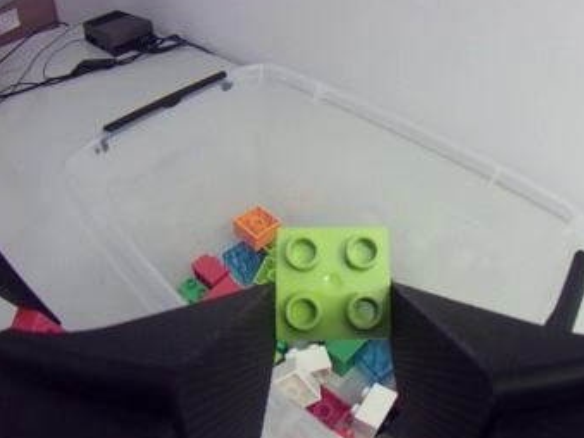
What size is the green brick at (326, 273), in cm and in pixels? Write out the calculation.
True span ~ 3.1 cm
Edges: (326, 226), (326, 342)
Span in pixels = 342 - 226 = 116 px
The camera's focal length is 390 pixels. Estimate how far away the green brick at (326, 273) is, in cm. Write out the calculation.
Depth = focal length * true span / span in pixels = 390 * 3.1 / 116 = 10.4 cm
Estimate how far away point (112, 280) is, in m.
0.343
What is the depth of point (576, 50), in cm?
35.7
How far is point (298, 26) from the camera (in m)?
0.597
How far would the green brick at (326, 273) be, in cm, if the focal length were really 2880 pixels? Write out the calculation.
Depth = focal length * true span / span in pixels = 2880 * 3.1 / 116 = 77.0 cm
